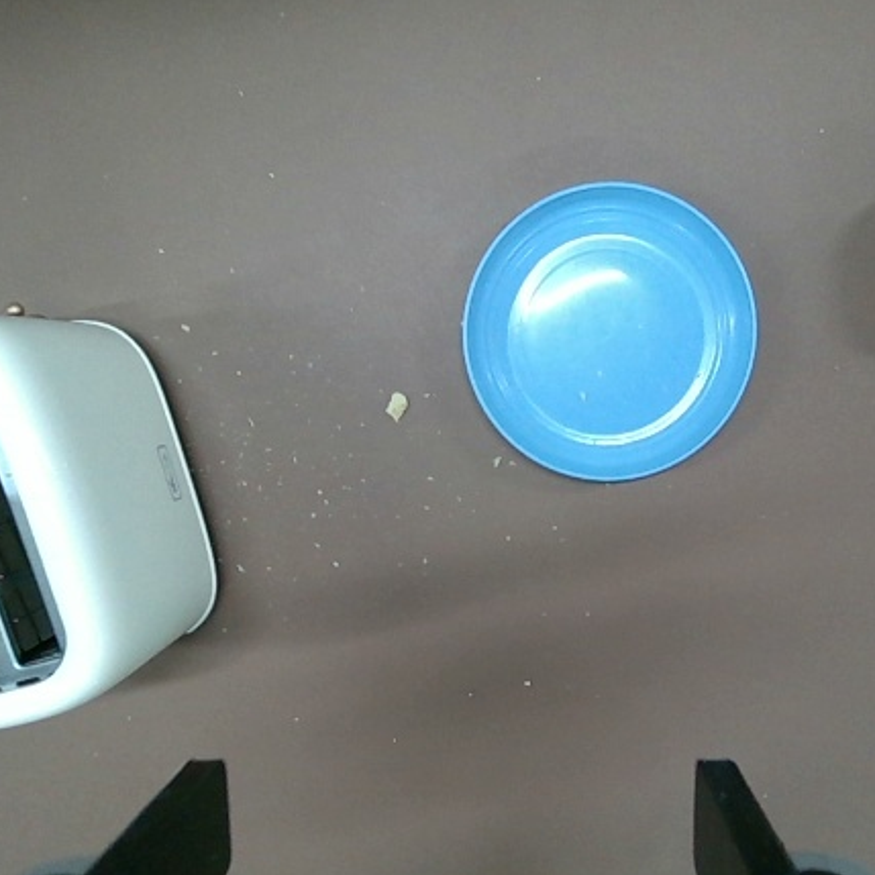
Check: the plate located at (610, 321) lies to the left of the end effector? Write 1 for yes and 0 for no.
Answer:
0
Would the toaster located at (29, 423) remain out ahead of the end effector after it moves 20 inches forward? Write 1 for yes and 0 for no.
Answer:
0
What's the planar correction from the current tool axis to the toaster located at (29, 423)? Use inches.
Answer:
9.4 inches to the left and 2.7 inches up
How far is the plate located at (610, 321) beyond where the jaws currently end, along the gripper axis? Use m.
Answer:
0.394 meters
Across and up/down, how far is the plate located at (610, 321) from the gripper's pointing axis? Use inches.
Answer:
3.0 inches to the right and 5.3 inches up
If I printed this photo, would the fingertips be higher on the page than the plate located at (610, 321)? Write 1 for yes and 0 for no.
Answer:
0
